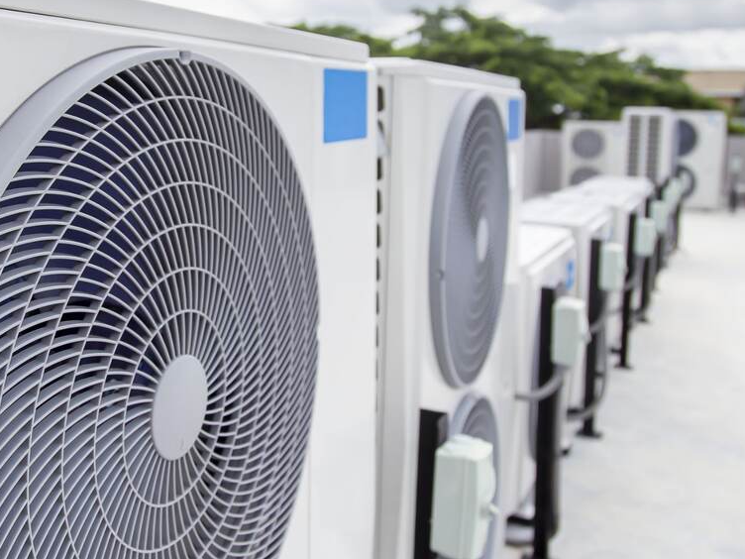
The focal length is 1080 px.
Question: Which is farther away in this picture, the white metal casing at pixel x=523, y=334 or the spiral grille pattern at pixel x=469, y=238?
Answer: white metal casing

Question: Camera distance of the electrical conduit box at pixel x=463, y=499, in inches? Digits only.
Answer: 68.1

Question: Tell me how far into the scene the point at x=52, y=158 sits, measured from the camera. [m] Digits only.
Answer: 0.948

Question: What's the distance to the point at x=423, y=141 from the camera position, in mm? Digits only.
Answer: 1699

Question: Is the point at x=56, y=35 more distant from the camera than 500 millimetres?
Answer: Yes

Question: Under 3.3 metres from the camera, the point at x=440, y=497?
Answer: Yes

